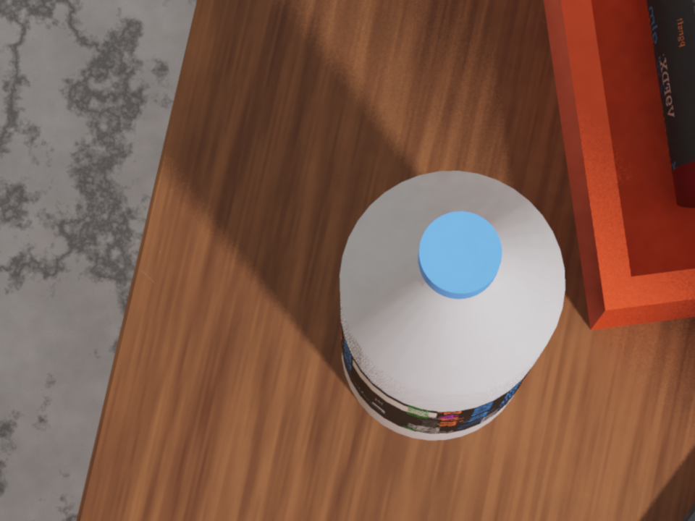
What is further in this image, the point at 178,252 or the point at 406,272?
the point at 178,252

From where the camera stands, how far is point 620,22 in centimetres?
130.0

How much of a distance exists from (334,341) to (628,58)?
0.646 ft

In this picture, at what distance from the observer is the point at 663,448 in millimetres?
1273

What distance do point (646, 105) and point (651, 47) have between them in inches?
1.12

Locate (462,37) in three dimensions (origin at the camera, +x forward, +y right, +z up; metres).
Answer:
(1.302, 0.056, 0.108)

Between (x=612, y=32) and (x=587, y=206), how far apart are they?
0.114 metres

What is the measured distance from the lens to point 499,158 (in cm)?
129.3

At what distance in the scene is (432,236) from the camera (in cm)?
97.3

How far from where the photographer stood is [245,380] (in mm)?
1278

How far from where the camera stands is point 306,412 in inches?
50.24

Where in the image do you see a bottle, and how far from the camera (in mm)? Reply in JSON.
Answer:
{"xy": [447, 302], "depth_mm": 993}

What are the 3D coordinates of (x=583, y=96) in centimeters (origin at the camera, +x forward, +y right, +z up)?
(122.1, 10.7, 7.4)

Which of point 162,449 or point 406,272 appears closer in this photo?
point 406,272

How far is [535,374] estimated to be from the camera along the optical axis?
1.279 meters

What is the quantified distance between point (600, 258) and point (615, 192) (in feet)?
0.101

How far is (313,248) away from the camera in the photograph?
1.287 meters
